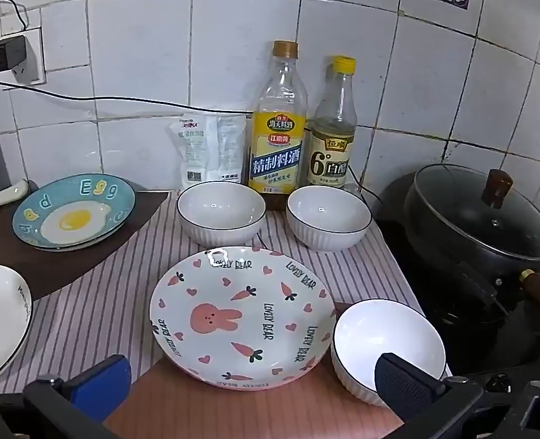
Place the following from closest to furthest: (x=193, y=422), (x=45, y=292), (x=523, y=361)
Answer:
(x=193, y=422)
(x=45, y=292)
(x=523, y=361)

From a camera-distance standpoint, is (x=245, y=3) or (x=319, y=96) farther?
(x=319, y=96)

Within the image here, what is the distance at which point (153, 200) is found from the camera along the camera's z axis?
611mm

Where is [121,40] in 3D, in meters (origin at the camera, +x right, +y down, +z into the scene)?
(-0.215, -0.276, 0.495)

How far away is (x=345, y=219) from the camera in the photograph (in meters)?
0.57

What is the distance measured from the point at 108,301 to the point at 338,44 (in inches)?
19.32

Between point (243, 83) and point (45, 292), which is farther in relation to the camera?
point (243, 83)

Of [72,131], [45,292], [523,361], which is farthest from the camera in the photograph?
[72,131]

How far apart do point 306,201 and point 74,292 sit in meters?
0.35

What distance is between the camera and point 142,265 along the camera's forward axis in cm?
48.1

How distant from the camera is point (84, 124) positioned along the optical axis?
56.1 cm

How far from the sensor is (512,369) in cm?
46.3

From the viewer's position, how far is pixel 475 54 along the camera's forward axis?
553 millimetres

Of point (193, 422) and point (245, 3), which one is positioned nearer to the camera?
point (193, 422)

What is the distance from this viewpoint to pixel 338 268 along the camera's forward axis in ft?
1.71

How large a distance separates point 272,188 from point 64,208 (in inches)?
13.48

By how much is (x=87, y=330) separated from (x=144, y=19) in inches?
17.19

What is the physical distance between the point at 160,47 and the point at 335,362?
1.600 ft

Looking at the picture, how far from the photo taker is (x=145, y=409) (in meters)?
0.32

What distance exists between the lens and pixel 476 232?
0.44m

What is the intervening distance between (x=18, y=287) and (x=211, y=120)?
37.3 centimetres

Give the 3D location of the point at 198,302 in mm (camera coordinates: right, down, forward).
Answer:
(-83, 96, 428)

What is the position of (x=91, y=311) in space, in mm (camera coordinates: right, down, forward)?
(-212, 105, 406)
